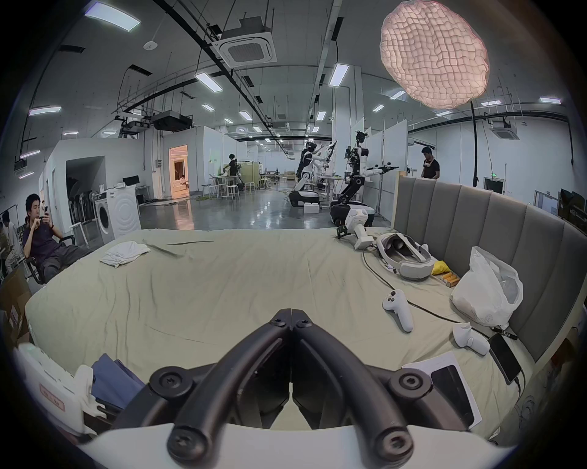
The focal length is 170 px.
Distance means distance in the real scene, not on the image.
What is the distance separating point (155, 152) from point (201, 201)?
3.553 m

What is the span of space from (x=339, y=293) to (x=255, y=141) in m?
7.388

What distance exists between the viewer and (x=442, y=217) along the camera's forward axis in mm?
579

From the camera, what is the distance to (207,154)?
19.319 ft

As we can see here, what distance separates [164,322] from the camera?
0.317m

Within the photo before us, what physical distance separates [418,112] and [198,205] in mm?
9175

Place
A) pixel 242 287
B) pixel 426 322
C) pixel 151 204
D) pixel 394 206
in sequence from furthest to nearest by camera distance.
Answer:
pixel 151 204 → pixel 394 206 → pixel 242 287 → pixel 426 322

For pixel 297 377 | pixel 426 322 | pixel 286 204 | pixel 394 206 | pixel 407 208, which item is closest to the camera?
pixel 297 377

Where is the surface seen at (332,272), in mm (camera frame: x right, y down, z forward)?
(132, 131, 578)

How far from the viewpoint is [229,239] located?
85.7 centimetres

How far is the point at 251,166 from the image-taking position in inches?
246.57

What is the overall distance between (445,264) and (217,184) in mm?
6813

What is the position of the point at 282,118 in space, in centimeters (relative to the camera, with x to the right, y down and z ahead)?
(-49.0, -513.3, 656.3)

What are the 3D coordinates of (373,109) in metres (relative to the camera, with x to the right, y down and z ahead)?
(3.174, -5.029, 5.283)

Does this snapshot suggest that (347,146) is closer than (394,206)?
No

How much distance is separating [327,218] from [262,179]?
4.295 meters

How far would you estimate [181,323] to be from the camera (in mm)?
329

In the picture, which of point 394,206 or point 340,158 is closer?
point 394,206

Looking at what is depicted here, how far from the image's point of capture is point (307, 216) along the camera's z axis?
3281mm

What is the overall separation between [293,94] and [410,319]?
25.724 ft

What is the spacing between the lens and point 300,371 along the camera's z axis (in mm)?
71

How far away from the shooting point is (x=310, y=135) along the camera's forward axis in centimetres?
648.1
